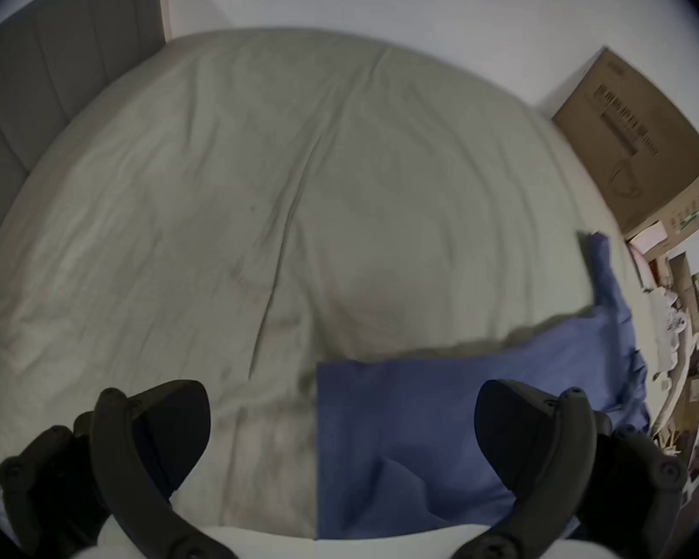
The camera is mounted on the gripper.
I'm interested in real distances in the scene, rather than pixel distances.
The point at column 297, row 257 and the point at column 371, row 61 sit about 49 centimeters from each other.
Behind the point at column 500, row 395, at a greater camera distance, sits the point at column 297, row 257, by 11 centimeters.
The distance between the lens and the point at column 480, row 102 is 41 centimeters.
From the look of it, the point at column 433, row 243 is 21 centimeters from the camera.
